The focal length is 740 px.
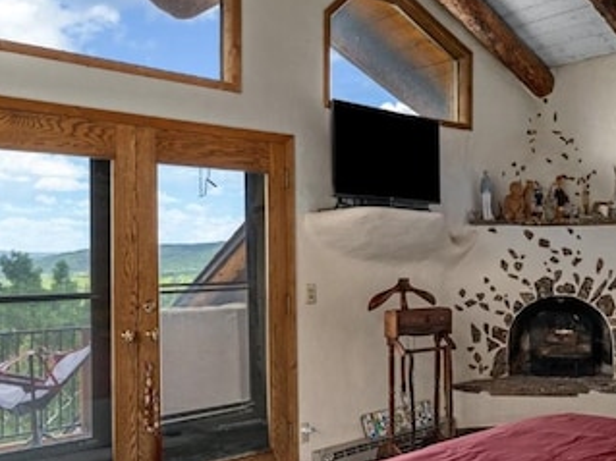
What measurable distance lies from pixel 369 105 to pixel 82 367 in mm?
2253

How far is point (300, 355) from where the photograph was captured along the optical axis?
4.02 m

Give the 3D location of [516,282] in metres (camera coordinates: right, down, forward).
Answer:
(1.39, 0.35, 4.82)

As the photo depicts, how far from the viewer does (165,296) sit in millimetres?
3647

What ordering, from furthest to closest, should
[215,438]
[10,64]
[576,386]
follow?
[576,386] > [215,438] > [10,64]

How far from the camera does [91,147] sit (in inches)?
134

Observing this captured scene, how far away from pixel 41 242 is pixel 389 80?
2.39m

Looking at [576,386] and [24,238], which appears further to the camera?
[576,386]

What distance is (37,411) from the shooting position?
3289 millimetres

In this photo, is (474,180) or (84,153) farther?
(474,180)

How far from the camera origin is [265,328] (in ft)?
13.0

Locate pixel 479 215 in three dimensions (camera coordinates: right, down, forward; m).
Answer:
(1.16, -0.10, 4.92)

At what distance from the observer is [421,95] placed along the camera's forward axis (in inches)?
191

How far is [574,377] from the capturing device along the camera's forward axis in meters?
4.78

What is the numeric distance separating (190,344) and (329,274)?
88 cm

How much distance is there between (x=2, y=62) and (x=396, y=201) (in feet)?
7.07

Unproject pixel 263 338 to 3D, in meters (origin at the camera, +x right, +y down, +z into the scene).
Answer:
(-0.23, 0.57, 3.95)

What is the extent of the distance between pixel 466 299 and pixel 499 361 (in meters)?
0.47

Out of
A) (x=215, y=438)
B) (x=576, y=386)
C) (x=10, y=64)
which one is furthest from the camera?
(x=576, y=386)

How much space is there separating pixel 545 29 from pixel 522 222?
1.31m

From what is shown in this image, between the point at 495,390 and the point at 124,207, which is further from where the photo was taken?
the point at 495,390

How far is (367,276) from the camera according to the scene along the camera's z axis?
434 centimetres

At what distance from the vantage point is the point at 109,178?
11.4ft
